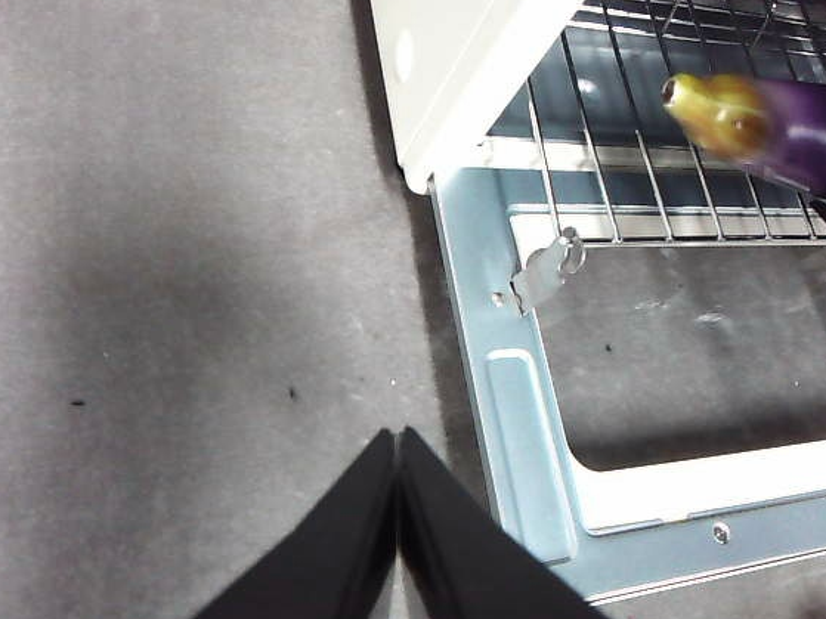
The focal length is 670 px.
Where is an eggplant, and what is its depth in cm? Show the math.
Location: (786, 132)
Edges: (757, 175), (767, 79)
Apparent span = √((767 − 757)² + (175 − 79)²) = 97 px
Physical span ≈ 3.8 cm
Depth = focal length × physical span / apparent span = 670 × 3.8 / 97 = 26.2 cm
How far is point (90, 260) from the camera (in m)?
0.26
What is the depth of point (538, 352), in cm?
24.9
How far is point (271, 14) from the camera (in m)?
0.33
